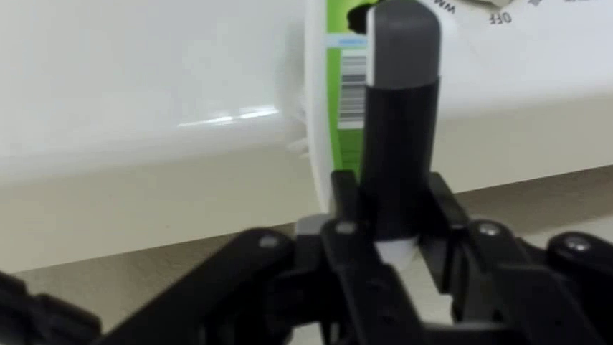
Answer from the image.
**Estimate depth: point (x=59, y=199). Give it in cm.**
About 18.9 cm

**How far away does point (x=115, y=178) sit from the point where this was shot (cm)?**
About 18.8 cm

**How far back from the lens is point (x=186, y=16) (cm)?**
About 20.0 cm

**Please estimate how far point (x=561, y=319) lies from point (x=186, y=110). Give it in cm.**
About 13.9 cm

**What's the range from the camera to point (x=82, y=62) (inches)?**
About 7.3 in

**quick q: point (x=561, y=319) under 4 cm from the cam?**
Nope

